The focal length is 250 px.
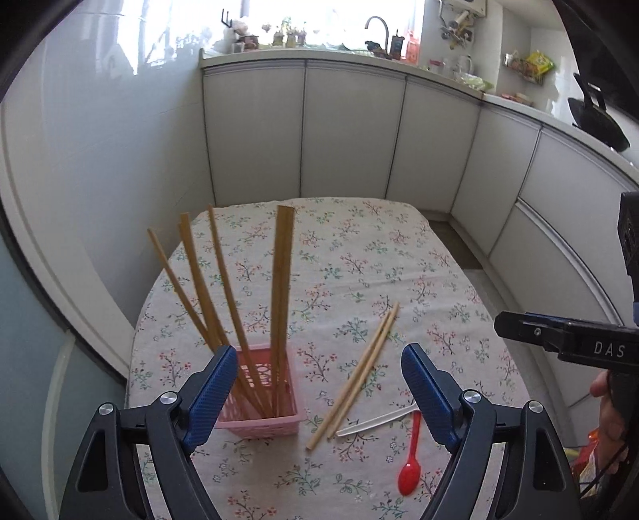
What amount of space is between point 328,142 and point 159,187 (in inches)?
26.27

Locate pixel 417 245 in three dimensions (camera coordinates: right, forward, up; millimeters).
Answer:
(215, 518, 79)

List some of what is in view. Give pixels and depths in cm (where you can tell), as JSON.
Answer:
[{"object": "pink perforated basket", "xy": [266, 416]}, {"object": "white plastic spoon", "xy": [376, 420], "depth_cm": 26.2}, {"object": "floral cloth", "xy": [360, 256], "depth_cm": 47.9}, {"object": "red plastic spoon", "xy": [411, 464], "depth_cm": 21.8}]

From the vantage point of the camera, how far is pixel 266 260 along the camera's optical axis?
0.451 meters

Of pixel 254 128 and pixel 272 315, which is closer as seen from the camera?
pixel 272 315

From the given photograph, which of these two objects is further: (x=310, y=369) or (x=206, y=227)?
(x=206, y=227)

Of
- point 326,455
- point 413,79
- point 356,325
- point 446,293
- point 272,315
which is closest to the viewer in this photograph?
point 272,315

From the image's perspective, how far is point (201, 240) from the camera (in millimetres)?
472

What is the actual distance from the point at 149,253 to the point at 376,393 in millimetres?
602

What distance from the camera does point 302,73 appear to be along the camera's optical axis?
673 mm

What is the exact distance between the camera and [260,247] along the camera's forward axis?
475mm

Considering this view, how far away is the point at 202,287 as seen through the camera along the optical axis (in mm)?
175

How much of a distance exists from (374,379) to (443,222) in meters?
1.217

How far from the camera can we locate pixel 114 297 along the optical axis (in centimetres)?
37.3

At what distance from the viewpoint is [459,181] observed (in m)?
1.031

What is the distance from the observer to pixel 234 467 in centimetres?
20.6

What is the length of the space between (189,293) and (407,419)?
38.4 cm

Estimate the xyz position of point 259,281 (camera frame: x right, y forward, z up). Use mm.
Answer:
(-106, 415, 0)
